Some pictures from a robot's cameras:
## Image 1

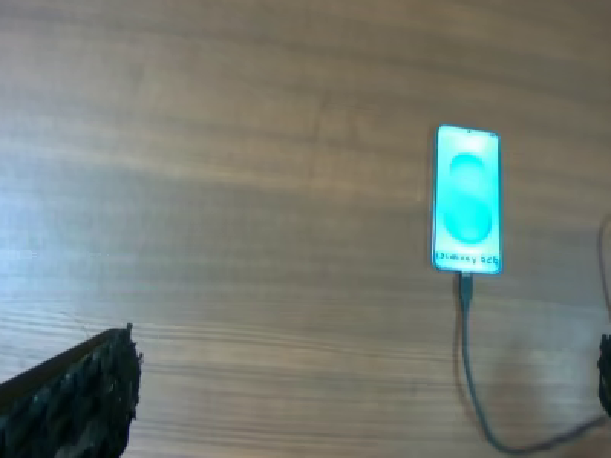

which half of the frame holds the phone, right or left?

right

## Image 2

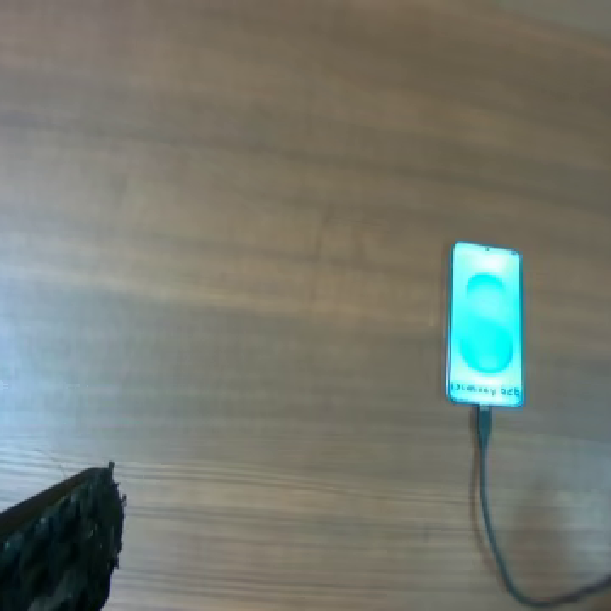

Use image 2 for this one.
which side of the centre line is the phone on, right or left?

right

